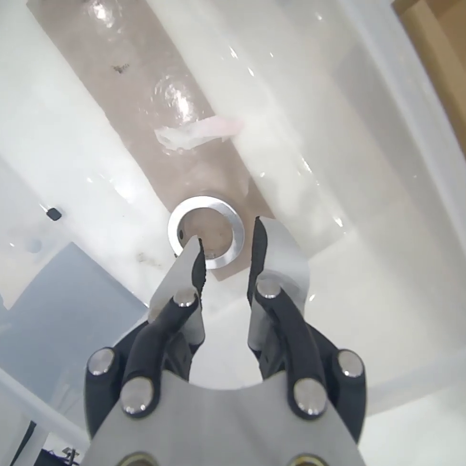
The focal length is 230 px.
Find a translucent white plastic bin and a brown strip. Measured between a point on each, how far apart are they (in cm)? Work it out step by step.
Translucent white plastic bin: pixel (346, 142), depth ≈ 13.1 cm
Brown strip: pixel (115, 44), depth ≈ 12.1 cm
Difference across the image ≈ 14.2 cm
Depth difference = 13.1 - 12.1 = 1.0 cm
Distance = √(difference across the image² + depth difference²) = √(14.2² + 1.0²) = 14.2 cm
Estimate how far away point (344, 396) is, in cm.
6.1
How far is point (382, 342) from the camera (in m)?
0.19
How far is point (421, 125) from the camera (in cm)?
12.4
